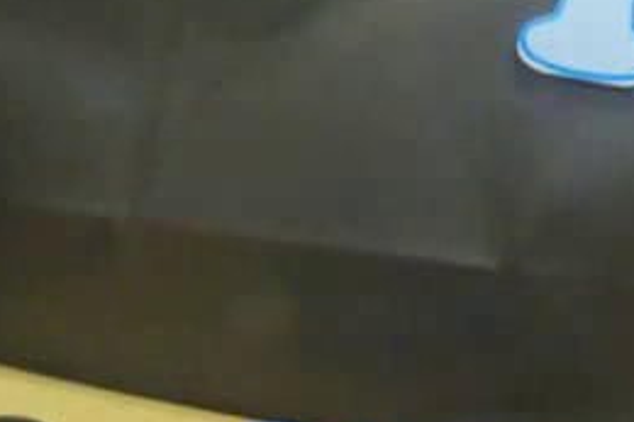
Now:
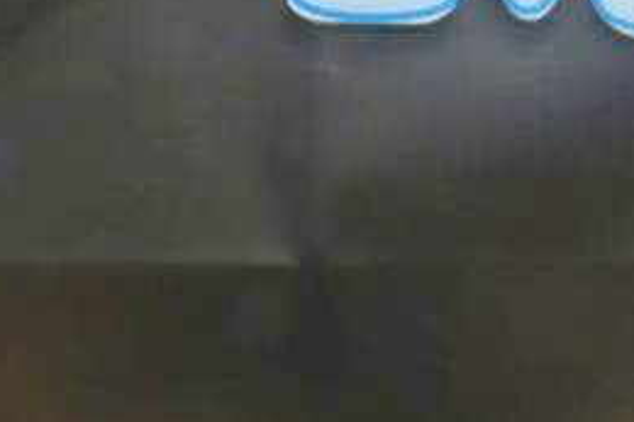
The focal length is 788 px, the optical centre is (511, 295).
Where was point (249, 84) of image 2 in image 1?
[474, 112]
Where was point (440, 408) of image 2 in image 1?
[588, 399]
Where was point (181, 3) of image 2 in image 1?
[423, 34]
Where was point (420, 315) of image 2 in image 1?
[587, 322]
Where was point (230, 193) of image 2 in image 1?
[449, 204]
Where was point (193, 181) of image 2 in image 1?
[419, 190]
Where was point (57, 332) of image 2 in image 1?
[274, 301]
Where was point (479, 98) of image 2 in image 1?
out of view
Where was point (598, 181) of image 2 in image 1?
out of view
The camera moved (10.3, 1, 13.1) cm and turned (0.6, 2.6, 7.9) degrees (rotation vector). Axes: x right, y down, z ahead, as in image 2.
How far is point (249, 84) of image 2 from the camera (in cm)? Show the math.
Same point in image 1: (474, 112)
Lens distortion: too large to triangulate
Estimated depth ≈ 51.4 cm
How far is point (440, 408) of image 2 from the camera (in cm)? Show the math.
Same point in image 1: (588, 399)
Lens distortion: too large to triangulate
Estimated depth ≈ 56.4 cm
